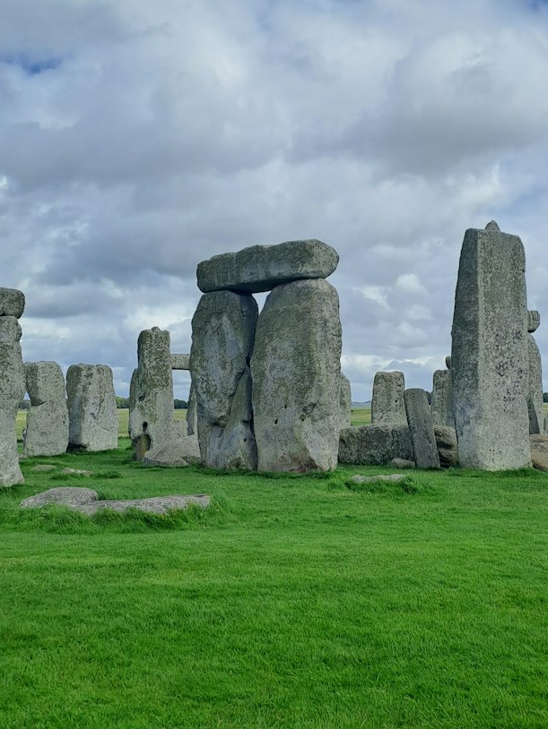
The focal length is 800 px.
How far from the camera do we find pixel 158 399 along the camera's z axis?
18.9m

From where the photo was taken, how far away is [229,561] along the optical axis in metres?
5.94

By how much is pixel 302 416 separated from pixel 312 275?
2.35 m

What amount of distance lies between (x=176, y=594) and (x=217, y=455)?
9.56 meters

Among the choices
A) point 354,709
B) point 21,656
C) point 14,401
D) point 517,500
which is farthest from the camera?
point 14,401

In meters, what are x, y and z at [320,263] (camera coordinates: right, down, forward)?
(0.78, -1.66, 13.14)

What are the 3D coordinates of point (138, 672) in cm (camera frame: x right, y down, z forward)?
(-64, 146, 384)

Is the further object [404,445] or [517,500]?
[404,445]

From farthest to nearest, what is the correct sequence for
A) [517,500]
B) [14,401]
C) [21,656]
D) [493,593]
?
[14,401] → [517,500] → [493,593] → [21,656]

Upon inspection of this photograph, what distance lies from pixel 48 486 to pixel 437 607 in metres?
7.66

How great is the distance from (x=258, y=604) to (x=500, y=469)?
887cm

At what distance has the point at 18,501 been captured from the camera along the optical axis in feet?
32.0

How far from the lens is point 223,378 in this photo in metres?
14.5

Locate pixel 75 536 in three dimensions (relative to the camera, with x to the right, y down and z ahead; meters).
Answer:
(-1.76, 1.54, 7.28)

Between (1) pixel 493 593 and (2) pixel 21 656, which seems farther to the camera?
(1) pixel 493 593

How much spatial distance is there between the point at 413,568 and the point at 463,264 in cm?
861

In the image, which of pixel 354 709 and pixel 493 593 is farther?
pixel 493 593

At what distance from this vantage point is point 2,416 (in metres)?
11.4

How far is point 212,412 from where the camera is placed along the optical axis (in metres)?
14.7

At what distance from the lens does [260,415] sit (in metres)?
13.7

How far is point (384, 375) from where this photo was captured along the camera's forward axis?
896 inches

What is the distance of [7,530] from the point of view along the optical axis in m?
7.90

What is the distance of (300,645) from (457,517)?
174 inches
